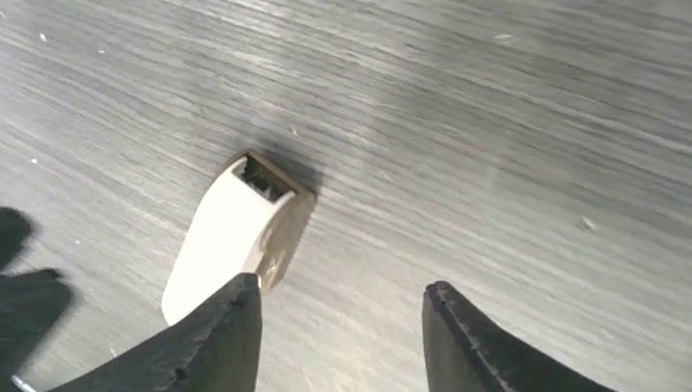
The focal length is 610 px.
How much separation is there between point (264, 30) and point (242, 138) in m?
0.042

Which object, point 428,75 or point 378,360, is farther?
point 378,360

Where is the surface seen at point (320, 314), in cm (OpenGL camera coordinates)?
(-1.0, -4.6, -23.4)

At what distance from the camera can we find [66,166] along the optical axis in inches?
11.29

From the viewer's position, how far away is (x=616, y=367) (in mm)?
173

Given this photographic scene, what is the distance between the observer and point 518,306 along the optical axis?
0.183 metres

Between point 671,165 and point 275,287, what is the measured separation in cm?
15.0

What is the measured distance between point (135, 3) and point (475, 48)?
0.414 feet

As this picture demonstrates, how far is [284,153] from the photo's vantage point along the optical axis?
209 mm

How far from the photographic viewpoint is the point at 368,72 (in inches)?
6.97

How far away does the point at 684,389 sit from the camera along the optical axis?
16.5 cm

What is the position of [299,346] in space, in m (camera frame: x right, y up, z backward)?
(-0.019, -0.062, -0.250)

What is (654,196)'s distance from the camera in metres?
0.148

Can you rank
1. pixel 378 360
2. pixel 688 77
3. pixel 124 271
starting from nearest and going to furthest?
pixel 688 77
pixel 378 360
pixel 124 271

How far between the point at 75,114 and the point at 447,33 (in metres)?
0.178

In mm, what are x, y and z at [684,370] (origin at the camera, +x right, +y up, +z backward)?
(93, -48, -162)

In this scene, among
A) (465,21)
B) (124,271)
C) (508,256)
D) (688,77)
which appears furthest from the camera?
(124,271)

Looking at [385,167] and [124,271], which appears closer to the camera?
[385,167]

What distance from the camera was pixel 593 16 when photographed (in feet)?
0.456

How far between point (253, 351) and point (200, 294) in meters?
0.068

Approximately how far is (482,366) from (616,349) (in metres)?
0.103

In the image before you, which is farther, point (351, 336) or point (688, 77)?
point (351, 336)

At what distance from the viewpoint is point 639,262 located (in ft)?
0.515
